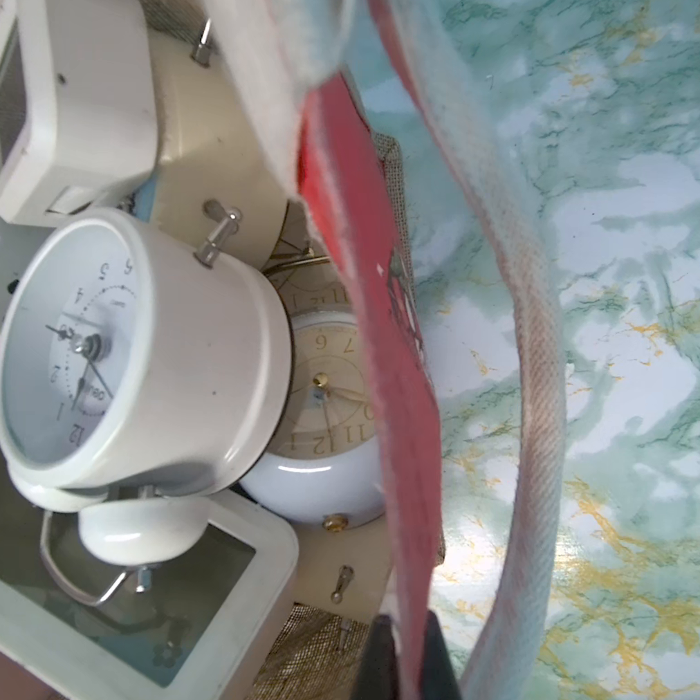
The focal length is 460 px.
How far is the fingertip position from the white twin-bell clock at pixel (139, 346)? My estimate: 9.0 centimetres.
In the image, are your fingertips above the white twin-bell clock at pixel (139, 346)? No.
